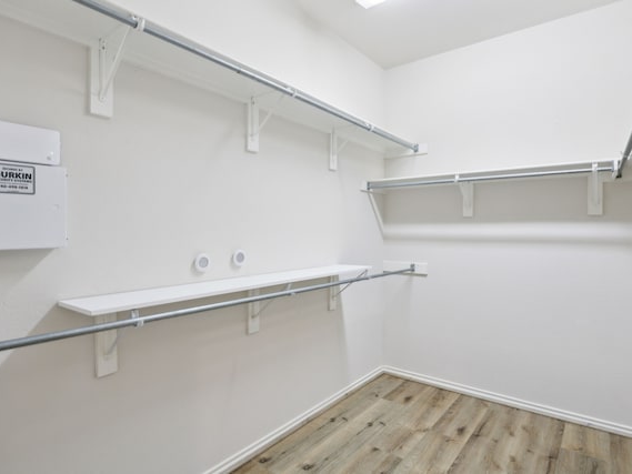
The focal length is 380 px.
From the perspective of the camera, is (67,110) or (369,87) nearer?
(67,110)

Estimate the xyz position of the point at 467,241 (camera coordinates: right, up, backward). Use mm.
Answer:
(1127, -33, -2854)

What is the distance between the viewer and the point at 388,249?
3225mm

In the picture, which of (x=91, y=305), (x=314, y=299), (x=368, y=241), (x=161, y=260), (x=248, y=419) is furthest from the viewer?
(x=368, y=241)

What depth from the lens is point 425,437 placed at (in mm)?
2259

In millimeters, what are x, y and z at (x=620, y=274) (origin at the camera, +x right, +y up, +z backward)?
(1845, -229, -2328)

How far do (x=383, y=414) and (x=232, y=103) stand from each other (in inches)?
84.0

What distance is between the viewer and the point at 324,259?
2.56 m

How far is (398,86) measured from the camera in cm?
319

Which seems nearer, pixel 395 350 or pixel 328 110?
pixel 328 110

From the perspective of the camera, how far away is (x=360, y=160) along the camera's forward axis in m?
2.95

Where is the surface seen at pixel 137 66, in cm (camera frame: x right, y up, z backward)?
(-72, 69, -153)

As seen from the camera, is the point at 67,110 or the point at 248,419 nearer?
the point at 67,110

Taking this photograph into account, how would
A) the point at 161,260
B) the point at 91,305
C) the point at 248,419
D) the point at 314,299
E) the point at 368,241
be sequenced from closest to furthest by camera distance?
the point at 91,305 < the point at 161,260 < the point at 248,419 < the point at 314,299 < the point at 368,241

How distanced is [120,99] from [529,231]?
8.32 ft

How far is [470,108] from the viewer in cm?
285

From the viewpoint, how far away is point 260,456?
2.03 m

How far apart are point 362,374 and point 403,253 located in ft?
3.35

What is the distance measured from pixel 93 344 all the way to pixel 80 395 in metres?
0.18

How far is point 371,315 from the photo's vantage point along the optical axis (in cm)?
309

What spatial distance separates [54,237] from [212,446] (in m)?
1.22

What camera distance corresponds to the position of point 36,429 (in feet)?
4.18

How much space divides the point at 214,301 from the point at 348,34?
206cm
